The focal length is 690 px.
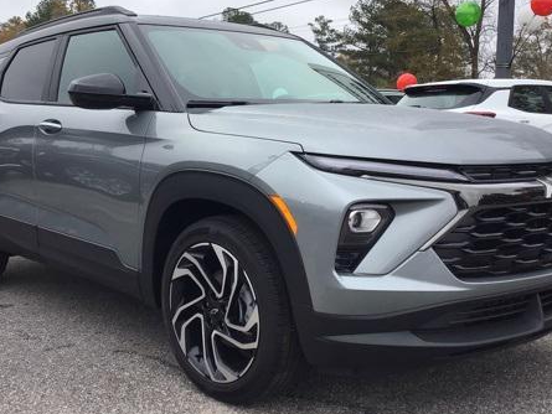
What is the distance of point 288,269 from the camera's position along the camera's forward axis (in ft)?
8.23

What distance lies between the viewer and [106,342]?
3.63 metres

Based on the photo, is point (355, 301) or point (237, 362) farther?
point (237, 362)

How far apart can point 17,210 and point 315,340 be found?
2310 mm

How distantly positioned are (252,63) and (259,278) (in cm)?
150

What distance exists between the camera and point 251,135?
8.94ft

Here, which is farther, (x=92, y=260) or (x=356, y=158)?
(x=92, y=260)

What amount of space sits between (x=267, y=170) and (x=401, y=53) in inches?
1847

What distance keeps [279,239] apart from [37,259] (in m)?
2.04

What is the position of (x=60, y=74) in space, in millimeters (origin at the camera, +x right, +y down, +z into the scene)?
(-1257, -769, 3954)

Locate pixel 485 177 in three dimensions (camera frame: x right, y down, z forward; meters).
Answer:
(0.74, -0.10, 2.49)

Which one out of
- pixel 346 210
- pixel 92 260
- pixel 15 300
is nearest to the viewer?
pixel 346 210

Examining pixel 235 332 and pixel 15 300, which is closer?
pixel 235 332

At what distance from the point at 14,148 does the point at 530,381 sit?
3.04m

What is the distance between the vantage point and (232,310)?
2.78m

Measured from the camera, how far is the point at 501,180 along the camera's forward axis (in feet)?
8.27

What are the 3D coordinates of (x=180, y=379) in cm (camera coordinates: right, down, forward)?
(-43, 78, 312)

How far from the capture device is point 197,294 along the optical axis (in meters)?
2.95

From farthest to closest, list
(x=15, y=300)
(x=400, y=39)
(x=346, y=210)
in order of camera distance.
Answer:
1. (x=400, y=39)
2. (x=15, y=300)
3. (x=346, y=210)

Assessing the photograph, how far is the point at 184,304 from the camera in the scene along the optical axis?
9.83 feet

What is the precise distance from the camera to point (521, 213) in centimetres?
256

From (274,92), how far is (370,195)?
1.33m

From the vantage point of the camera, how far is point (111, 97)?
3.05 m
